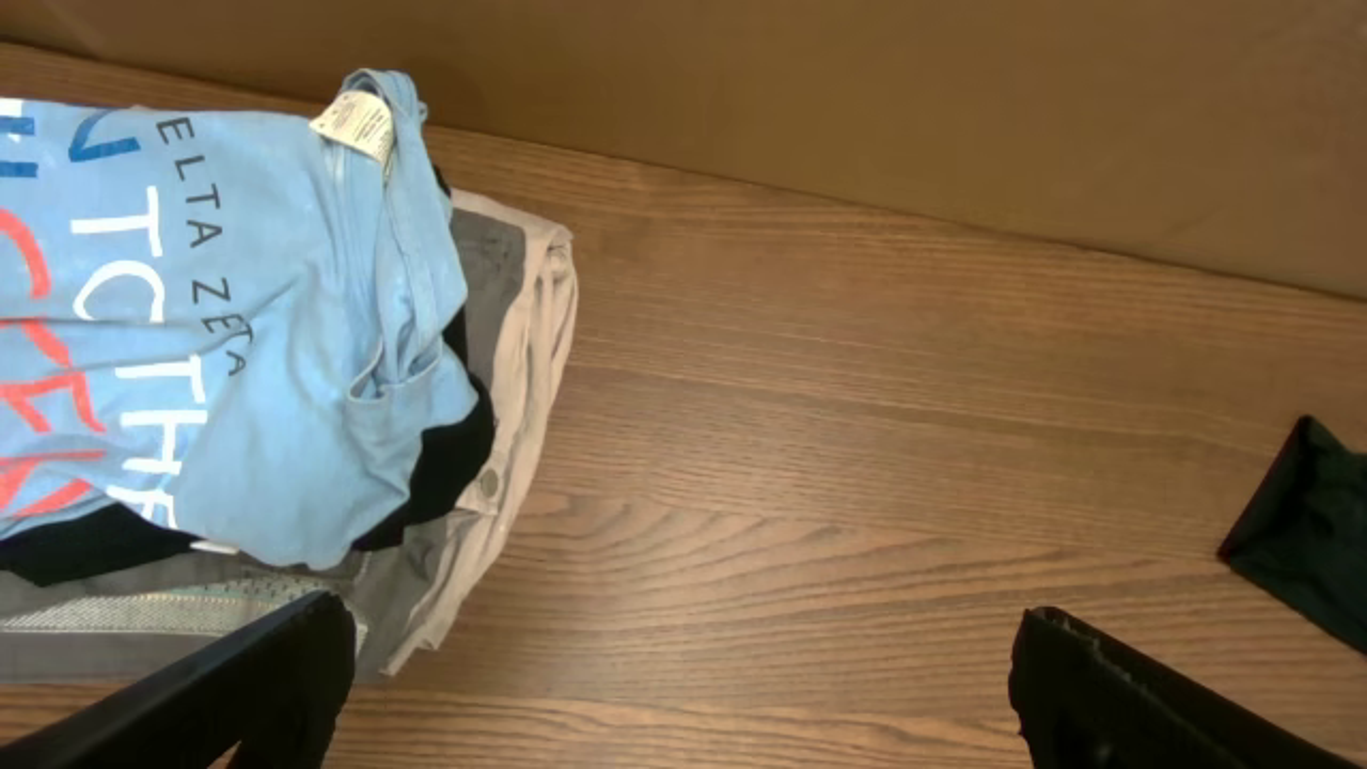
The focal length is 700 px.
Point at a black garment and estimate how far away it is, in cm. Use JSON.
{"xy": [1293, 547], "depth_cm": 53.5}
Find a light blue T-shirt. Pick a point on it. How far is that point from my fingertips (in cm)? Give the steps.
Where the fingertips would meet: at (679, 631), depth ≈ 9.5 cm
Light blue T-shirt: at (236, 280), depth ≈ 29.0 cm
Forward = object depth - fingertip depth = 29.0 - 9.5 = 19.5 cm
Right of the fingertips ≈ -18.9 cm
Down from the fingertips ≈ -7.8 cm
Straight-line distance = sqrt(forward^2 + right^2 + down^2) = sqrt(19.5^2 + (-18.9)^2 + (-7.8)^2) = 28.3 cm
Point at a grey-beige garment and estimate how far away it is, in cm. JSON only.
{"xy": [182, 599], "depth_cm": 35.8}
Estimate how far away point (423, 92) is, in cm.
46.5
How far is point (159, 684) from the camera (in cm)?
6.6
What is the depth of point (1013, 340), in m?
0.551
